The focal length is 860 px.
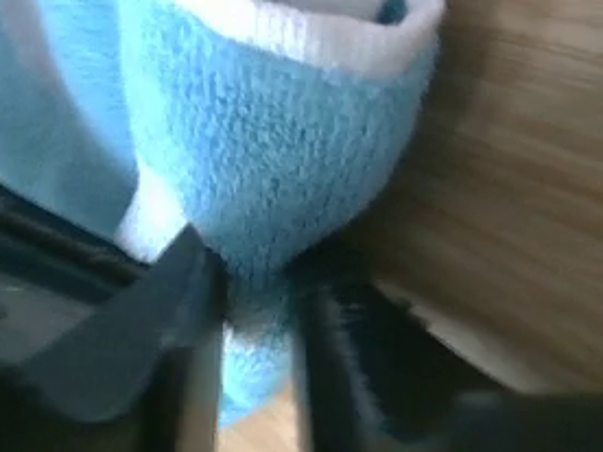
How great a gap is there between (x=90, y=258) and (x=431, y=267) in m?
0.066

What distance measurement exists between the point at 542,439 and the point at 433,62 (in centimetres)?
7.8

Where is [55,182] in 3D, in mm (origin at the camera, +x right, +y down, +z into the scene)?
(-57, -10, 198)

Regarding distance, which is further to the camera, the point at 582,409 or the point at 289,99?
the point at 289,99

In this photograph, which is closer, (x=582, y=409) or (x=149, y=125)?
(x=582, y=409)

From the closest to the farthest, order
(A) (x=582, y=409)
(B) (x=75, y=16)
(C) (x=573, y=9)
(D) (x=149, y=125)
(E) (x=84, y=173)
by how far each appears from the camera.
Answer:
(A) (x=582, y=409) < (C) (x=573, y=9) < (D) (x=149, y=125) < (B) (x=75, y=16) < (E) (x=84, y=173)

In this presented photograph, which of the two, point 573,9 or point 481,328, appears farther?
point 481,328

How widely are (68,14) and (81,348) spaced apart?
0.087 m

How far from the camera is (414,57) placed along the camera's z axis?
0.330 feet

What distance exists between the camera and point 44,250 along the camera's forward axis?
15.9 cm

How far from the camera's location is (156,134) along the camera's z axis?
0.116 metres

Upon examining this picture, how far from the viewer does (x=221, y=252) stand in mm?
122

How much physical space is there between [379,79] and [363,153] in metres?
0.011

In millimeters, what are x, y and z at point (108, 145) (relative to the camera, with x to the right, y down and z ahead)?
(-40, -17, 174)

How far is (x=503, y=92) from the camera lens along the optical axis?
10.4cm

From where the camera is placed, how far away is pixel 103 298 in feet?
0.514

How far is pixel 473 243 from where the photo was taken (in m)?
0.120

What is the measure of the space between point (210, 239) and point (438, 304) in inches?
1.41

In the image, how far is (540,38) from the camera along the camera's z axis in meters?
0.096

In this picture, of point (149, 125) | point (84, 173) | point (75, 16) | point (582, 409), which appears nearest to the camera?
point (582, 409)

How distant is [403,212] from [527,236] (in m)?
0.024

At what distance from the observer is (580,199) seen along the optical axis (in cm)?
10.1

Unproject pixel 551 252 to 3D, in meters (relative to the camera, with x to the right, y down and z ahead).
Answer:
(0.031, 0.003, 0.108)
